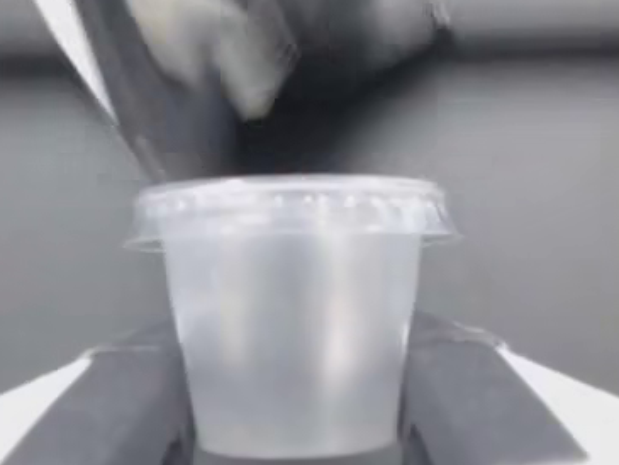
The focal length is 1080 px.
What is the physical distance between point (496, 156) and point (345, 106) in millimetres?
85

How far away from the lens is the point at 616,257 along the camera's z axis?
438mm

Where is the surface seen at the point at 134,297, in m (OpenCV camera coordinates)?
(-0.069, 0.026, 0.429)

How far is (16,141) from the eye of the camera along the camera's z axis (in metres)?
0.53

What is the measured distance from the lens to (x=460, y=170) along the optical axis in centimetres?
49.4

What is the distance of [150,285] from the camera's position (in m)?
0.43

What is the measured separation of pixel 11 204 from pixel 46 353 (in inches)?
4.14

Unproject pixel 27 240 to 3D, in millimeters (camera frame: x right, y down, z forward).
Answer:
(-120, 3, 463)

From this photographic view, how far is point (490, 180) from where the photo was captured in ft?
1.59

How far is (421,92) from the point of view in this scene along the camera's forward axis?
553mm

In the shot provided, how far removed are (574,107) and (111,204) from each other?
0.23m

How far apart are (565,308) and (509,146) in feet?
0.38

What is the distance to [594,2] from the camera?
2.075 ft

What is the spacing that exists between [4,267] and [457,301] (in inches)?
7.33

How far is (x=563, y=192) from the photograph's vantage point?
0.48 meters

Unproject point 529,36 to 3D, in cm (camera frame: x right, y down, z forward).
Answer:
(12.1, -10.7, 59.9)

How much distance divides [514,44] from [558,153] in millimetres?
111

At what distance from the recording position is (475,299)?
42.0cm
